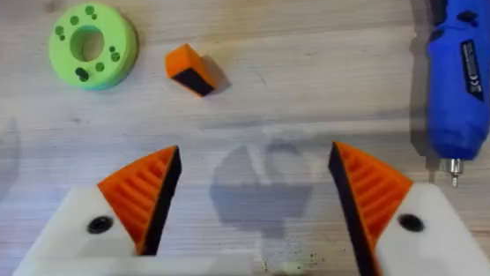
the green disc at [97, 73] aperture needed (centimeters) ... 9
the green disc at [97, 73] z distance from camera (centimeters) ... 32
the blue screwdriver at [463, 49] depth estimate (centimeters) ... 26
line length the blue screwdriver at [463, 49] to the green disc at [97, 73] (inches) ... 13
